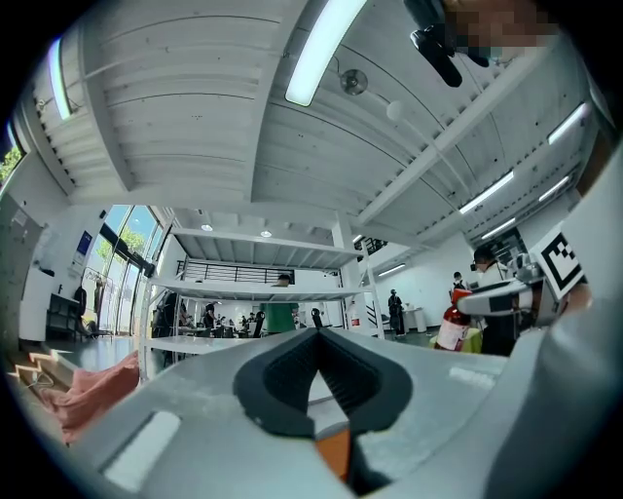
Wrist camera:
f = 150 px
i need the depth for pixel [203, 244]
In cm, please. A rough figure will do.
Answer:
111 centimeters
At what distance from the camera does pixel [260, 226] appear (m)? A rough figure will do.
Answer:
6.35 meters
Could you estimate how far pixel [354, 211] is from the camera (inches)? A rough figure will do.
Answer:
95 inches
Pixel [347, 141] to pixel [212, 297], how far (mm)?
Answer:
2124 millimeters
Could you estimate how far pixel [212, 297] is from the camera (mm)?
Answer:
1251 millimeters
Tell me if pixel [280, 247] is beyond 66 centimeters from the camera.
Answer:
yep
